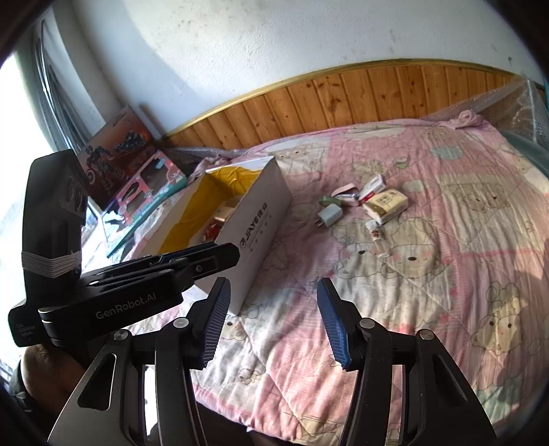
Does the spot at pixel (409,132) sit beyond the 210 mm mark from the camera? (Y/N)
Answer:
Y
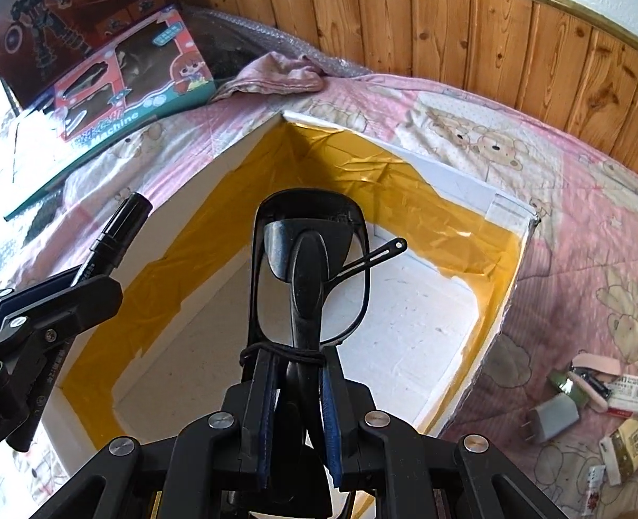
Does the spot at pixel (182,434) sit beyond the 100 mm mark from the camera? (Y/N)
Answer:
N
